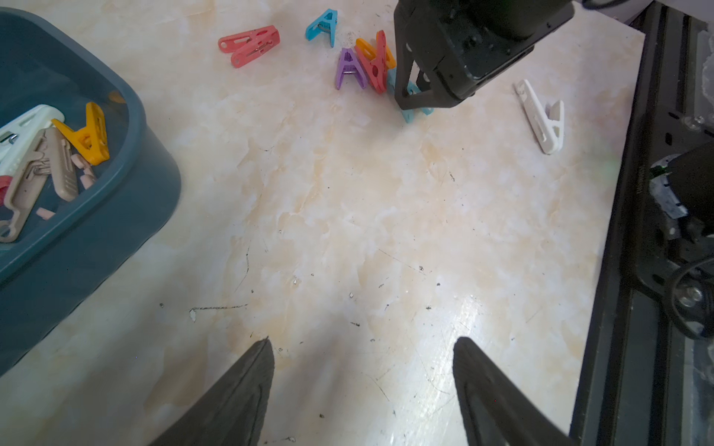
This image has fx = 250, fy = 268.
nearer item, point column 83, row 301 vs point column 598, row 89: point column 83, row 301
nearest to cam (point column 157, row 429|point column 242, row 189): point column 157, row 429
deeper object, point column 240, row 401 vs point column 287, row 293: point column 287, row 293
sensor-to-point column 254, row 200 distance (cm): 19.1
